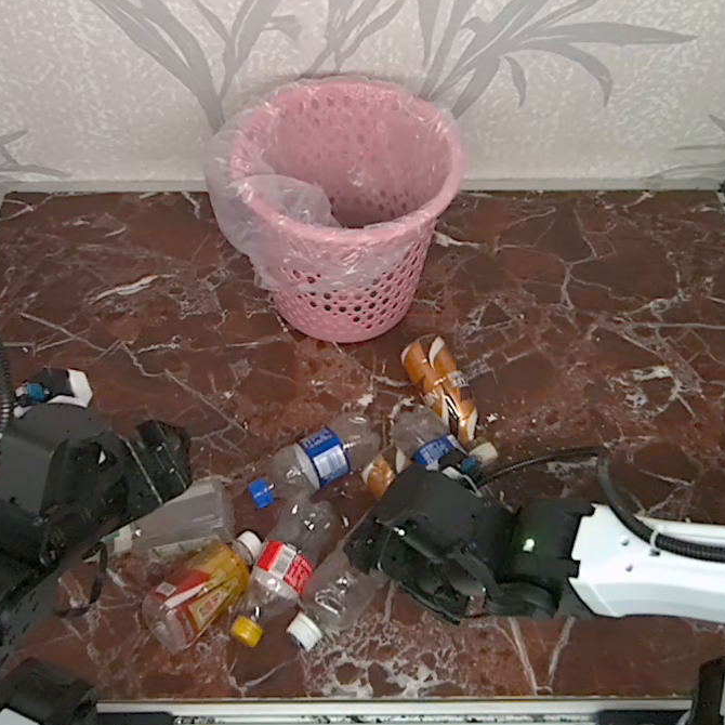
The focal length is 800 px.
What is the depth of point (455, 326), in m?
1.077
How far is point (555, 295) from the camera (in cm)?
111.8
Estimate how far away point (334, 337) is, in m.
1.045
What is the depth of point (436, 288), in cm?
112.2
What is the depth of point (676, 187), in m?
1.280
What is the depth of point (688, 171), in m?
1.281
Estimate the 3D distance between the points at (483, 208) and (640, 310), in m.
0.274
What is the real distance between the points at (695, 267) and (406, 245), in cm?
53.0
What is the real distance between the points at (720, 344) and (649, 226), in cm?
21.7
